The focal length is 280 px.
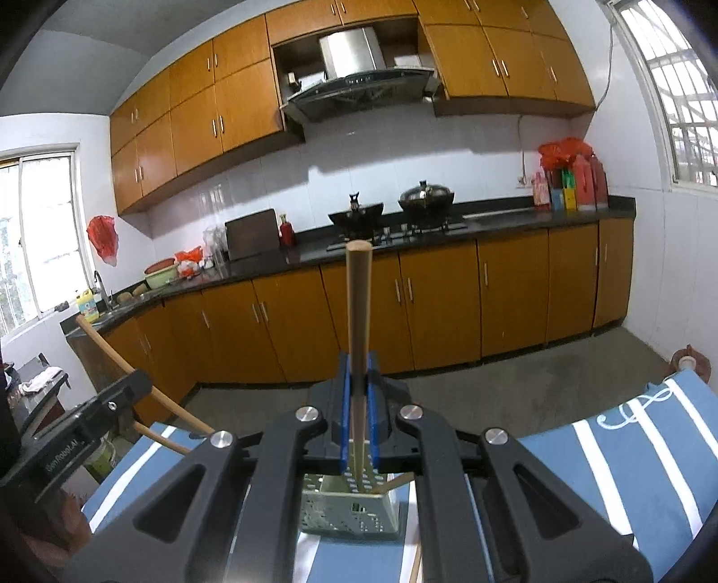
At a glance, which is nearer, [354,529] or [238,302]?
[354,529]

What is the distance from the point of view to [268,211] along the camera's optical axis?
179.9 centimetres

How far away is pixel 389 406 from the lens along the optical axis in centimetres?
8.5

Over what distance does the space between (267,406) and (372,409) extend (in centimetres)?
161.7

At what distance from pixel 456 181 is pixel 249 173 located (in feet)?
4.731

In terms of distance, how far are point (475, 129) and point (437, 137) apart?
281 mm

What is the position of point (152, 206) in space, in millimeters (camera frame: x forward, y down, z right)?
(1889, -771, -1847)

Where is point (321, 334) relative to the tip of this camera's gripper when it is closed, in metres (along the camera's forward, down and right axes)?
(1.315, 0.185, -0.194)

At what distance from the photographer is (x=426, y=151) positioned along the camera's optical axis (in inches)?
62.62

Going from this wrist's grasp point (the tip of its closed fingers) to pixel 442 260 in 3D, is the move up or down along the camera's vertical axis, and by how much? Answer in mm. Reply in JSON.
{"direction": "up", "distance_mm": 188}

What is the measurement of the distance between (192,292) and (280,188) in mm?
914

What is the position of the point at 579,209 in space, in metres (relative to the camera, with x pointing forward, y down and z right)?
(1.284, -0.531, 1.418)

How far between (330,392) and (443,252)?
4.063ft

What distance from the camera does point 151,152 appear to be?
1384 millimetres

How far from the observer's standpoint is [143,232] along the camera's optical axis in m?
1.899

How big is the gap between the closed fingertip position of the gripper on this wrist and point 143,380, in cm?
14.6

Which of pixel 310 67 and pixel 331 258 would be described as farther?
pixel 310 67

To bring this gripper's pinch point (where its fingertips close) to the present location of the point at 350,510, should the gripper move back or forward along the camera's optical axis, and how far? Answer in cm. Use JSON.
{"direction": "forward", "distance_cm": 6.6}

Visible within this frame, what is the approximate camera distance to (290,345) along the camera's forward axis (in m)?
1.488

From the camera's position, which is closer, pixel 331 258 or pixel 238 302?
pixel 331 258

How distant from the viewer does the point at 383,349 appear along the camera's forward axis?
144.6cm

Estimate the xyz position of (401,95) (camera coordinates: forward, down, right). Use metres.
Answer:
(1.353, -1.199, 0.265)

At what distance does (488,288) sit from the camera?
4.165 feet

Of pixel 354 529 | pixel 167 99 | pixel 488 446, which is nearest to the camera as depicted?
pixel 488 446

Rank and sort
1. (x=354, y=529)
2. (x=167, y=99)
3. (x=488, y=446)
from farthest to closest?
(x=167, y=99)
(x=354, y=529)
(x=488, y=446)

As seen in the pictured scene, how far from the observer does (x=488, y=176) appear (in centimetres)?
158.7

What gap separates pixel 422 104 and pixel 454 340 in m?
1.509
